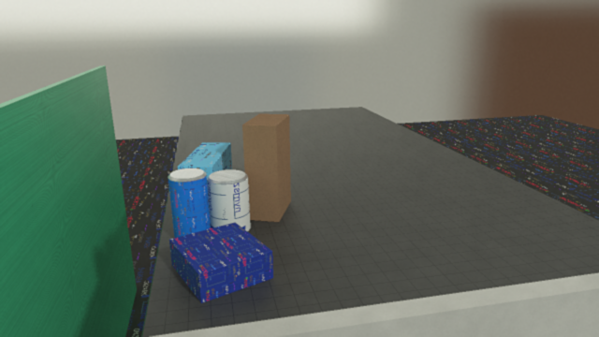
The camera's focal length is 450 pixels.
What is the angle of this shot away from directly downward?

72 deg

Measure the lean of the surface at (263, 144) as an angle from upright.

0 deg

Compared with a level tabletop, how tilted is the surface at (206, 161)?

0 deg

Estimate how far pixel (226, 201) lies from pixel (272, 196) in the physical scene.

107 millimetres

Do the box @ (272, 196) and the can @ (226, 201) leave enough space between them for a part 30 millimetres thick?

no

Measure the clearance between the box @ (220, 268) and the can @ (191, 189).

52 millimetres

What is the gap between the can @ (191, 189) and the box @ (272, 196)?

83 millimetres

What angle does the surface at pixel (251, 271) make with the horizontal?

90 deg

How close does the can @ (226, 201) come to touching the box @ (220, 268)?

33 millimetres

